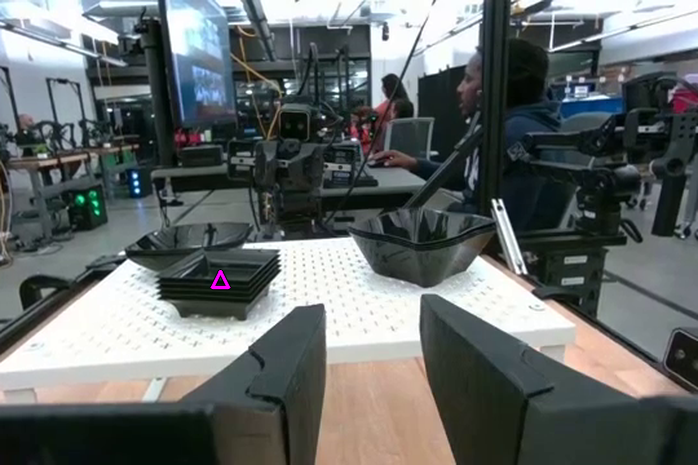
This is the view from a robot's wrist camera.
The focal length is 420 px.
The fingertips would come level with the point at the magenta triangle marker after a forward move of 13.7 centimeters.
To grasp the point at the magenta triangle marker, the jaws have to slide left.
